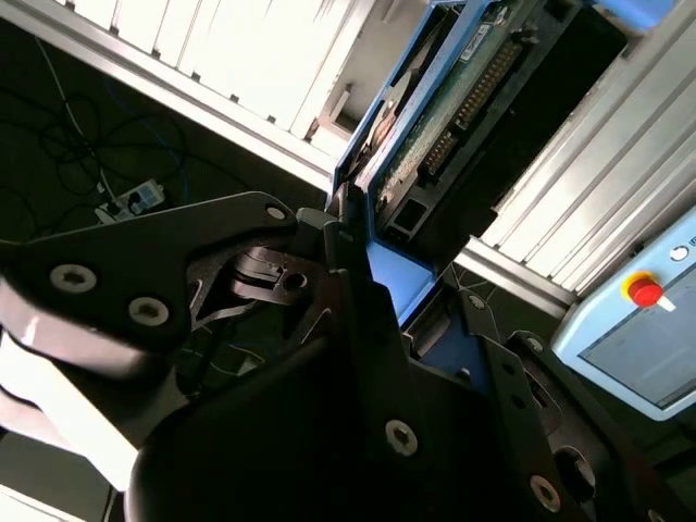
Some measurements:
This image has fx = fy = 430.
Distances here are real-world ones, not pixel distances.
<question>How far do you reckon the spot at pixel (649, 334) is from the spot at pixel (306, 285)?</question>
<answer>approximately 0.532 m</answer>
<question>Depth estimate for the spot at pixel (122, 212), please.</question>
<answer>approximately 1.382 m</answer>
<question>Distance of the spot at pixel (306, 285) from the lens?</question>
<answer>approximately 0.113 m</answer>
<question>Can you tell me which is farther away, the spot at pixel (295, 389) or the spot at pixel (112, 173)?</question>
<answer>the spot at pixel (112, 173)</answer>
